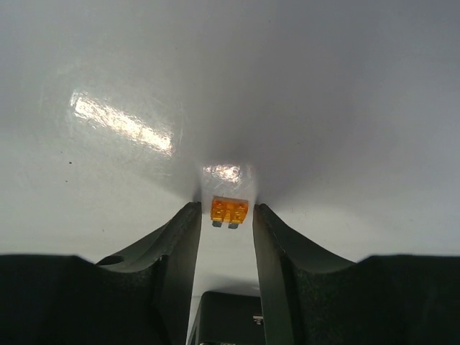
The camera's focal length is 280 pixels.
the tiny orange fuse at (227, 210) longest dimension: 1.9cm
object width the tiny orange fuse at (227, 210): 1.3cm
estimated depth of the tiny orange fuse at (227, 210): 14.9cm
